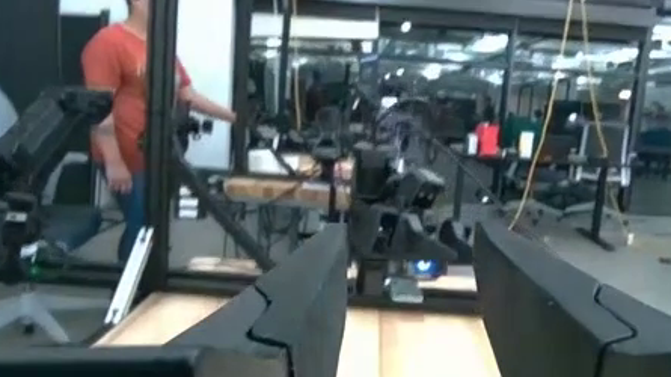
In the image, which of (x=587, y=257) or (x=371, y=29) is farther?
(x=371, y=29)

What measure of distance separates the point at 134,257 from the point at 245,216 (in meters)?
1.090

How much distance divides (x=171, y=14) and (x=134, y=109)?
1.405m

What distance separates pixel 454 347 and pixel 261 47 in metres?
4.004

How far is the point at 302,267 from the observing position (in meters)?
0.083

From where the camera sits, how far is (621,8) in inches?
173.12

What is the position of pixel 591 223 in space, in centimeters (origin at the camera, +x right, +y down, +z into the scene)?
(246.1, 34.2, 455.8)

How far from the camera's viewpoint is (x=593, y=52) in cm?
455.3

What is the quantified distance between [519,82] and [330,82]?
1.847 m

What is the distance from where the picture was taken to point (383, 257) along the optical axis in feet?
1.968

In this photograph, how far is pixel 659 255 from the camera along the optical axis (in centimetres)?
405.3

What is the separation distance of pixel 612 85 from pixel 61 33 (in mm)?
4677

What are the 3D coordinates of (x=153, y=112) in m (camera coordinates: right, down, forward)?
(-0.282, -0.119, 0.783)

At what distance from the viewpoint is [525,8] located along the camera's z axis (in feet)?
14.880

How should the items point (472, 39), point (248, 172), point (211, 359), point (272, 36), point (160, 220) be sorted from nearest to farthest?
1. point (211, 359)
2. point (160, 220)
3. point (248, 172)
4. point (272, 36)
5. point (472, 39)

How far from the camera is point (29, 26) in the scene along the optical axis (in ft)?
9.673

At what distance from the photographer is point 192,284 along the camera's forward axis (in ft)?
2.776

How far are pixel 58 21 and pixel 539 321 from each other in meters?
3.758

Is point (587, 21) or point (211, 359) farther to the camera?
point (587, 21)

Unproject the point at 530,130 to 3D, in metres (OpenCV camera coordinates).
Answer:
(1.742, -0.519, 4.265)

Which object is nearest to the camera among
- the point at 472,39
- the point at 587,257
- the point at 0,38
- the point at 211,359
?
the point at 211,359

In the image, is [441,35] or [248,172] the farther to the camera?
[441,35]

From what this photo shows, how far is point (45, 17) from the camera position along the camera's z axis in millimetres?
3081
